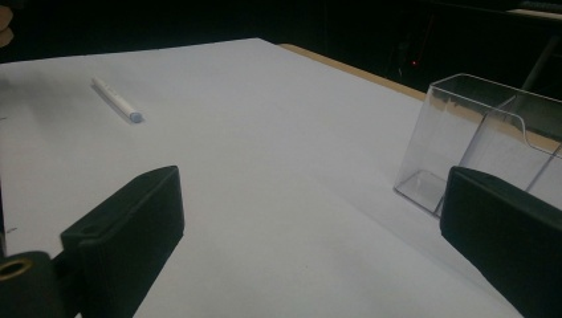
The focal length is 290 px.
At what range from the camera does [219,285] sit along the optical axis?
0.18 m

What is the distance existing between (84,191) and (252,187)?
0.449 ft

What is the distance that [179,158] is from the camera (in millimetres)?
282

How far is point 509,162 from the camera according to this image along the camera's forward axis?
18.4 cm

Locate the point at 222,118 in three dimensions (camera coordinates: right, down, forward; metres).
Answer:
(-0.072, -0.050, 0.358)

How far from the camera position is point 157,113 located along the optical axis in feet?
1.17

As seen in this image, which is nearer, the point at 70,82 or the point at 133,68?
the point at 70,82

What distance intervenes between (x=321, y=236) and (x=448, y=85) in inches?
6.13

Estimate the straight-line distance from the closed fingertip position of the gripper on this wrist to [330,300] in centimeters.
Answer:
10.3

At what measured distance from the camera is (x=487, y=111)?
0.609ft

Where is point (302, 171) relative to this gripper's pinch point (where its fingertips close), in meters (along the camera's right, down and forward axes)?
(0.013, 0.006, 0.169)

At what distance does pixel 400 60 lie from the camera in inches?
79.13

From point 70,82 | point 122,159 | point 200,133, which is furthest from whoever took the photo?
point 70,82

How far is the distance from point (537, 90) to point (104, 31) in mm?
1773

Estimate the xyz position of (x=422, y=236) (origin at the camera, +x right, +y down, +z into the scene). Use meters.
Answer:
(0.111, 0.061, 0.224)

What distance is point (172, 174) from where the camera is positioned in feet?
0.27

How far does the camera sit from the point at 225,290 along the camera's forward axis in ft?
0.57

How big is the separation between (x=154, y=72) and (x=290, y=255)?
16.09 inches

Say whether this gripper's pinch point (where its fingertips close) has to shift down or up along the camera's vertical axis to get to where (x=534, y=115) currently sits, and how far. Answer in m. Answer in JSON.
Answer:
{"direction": "up", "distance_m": 0.038}

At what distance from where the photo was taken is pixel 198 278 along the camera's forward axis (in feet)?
0.58

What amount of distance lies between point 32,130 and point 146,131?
0.374 ft

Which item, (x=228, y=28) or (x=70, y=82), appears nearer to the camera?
(x=70, y=82)

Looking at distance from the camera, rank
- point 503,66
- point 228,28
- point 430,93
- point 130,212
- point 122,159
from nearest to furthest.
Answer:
point 130,212, point 430,93, point 122,159, point 228,28, point 503,66

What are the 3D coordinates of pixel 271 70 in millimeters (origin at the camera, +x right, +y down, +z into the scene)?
(-17, -162, 531)

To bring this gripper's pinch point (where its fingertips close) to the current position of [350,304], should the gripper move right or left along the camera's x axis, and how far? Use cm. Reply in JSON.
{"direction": "right", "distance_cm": 3.4}

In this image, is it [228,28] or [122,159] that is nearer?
[122,159]

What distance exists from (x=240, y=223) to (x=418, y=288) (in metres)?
0.13
